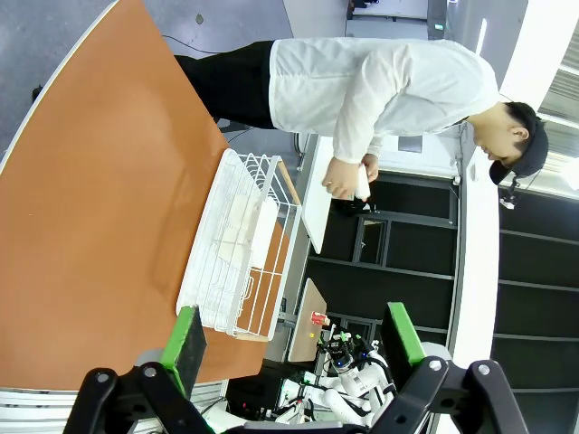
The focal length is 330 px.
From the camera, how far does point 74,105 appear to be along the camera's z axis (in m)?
0.349

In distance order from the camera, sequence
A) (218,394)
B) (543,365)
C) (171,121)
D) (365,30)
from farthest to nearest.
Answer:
(365,30) > (543,365) > (218,394) > (171,121)

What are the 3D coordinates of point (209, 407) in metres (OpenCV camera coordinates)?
(-0.282, 0.655, 1.010)

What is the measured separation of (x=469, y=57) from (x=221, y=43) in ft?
6.125

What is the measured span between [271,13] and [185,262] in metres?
2.974

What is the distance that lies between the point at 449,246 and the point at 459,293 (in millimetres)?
848

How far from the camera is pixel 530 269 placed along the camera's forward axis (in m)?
4.392

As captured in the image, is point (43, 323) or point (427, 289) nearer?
point (43, 323)

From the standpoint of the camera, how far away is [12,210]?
283mm

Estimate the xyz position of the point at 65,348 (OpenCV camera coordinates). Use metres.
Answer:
(-0.321, 0.182, 0.370)

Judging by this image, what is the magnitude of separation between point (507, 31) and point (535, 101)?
0.963m

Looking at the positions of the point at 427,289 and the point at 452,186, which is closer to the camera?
the point at 427,289

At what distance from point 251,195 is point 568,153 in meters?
5.701

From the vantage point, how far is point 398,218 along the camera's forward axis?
18.016 feet

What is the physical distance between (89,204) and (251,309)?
758 millimetres

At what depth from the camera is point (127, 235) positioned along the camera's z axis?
493mm

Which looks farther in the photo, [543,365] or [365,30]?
[365,30]

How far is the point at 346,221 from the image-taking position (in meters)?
5.676

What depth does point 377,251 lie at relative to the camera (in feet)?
17.497

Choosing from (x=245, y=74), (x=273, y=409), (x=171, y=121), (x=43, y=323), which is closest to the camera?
(x=43, y=323)

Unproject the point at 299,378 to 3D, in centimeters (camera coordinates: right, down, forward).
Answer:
(8.7, 126.8, 245.6)

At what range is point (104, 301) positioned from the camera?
452 millimetres

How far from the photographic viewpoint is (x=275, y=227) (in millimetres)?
1218
